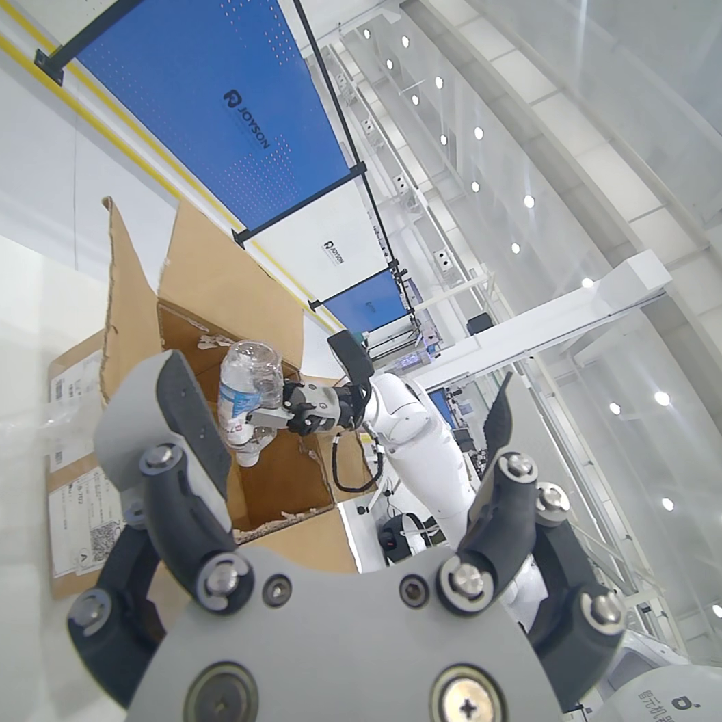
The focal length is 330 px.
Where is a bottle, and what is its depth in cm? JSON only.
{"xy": [252, 382], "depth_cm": 34.5}
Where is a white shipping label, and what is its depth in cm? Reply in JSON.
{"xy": [85, 515], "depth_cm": 27.4}
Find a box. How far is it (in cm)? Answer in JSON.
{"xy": [216, 289], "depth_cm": 39.5}
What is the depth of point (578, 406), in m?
7.301
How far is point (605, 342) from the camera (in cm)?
694.2
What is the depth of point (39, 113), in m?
1.218
